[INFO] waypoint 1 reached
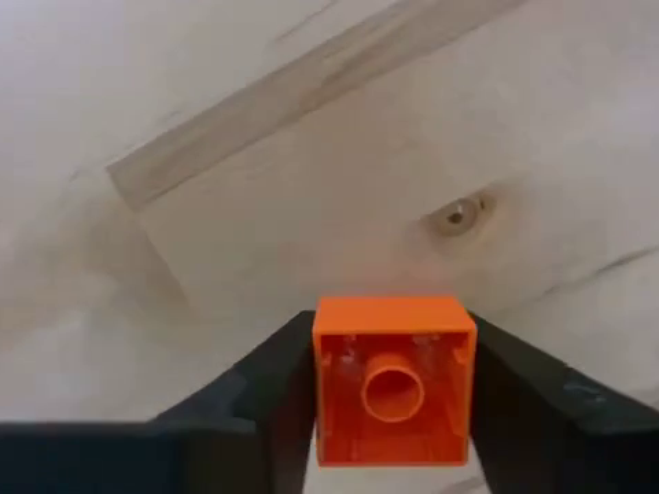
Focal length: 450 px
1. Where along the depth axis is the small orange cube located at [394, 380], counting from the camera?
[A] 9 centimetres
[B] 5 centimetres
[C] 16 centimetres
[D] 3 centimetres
[A]
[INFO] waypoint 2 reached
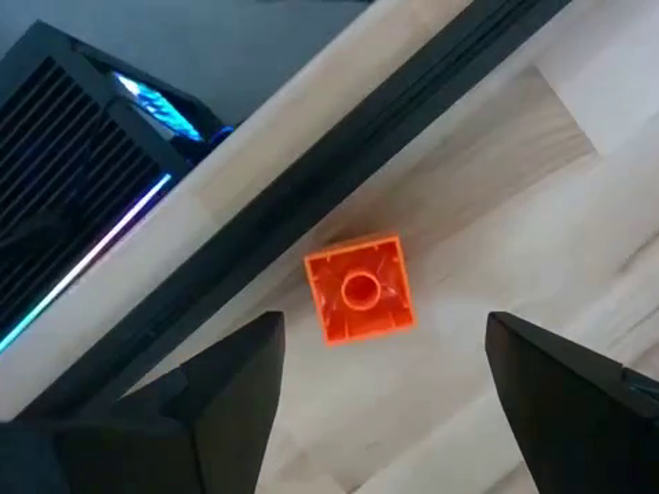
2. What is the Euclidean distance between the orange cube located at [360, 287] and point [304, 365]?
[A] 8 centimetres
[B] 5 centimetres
[B]
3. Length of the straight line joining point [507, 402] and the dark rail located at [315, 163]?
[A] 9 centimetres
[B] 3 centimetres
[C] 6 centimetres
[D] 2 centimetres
[A]
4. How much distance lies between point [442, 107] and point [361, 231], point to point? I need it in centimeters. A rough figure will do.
5 centimetres
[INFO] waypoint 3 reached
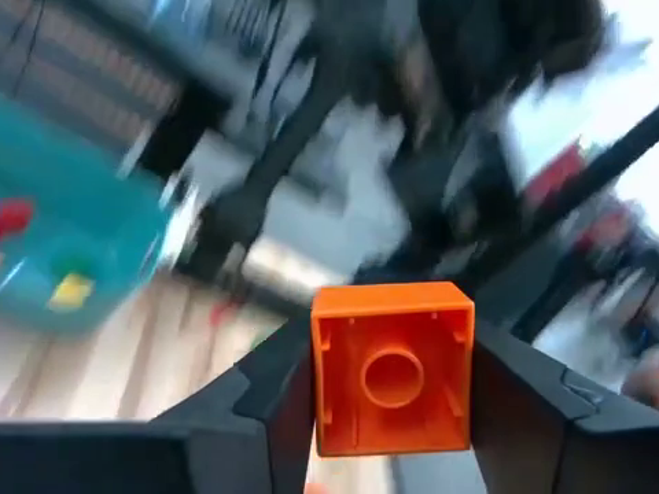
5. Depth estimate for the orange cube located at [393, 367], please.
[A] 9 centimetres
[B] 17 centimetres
[A]
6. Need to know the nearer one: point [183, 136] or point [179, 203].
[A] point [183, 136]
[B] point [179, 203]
[B]
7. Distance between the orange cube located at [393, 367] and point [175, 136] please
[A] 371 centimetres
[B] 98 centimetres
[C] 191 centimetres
[B]
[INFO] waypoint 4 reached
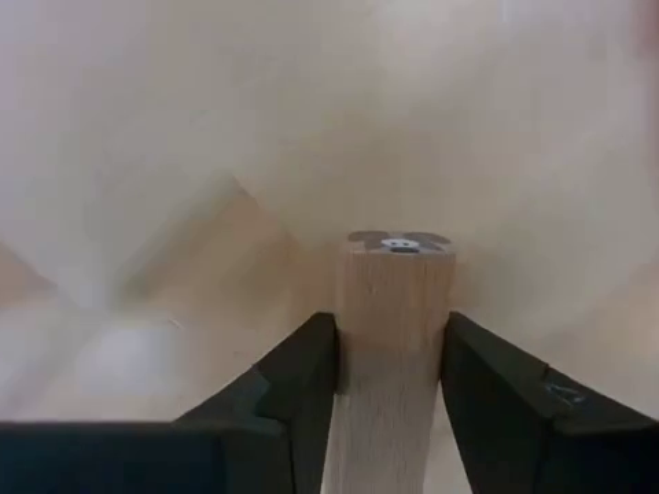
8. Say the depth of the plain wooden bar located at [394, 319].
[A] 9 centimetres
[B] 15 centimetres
[A]
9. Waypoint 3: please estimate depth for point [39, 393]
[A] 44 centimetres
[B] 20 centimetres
[A]
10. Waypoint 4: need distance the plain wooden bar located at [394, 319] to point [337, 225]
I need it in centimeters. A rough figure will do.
3 centimetres
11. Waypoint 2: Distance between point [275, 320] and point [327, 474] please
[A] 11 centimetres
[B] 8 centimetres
[A]
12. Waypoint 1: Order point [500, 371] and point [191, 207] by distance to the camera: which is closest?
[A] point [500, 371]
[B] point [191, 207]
[A]
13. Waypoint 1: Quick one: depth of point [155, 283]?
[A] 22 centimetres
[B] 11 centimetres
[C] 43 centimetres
[B]
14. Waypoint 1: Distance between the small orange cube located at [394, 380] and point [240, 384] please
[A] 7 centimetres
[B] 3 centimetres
[B]
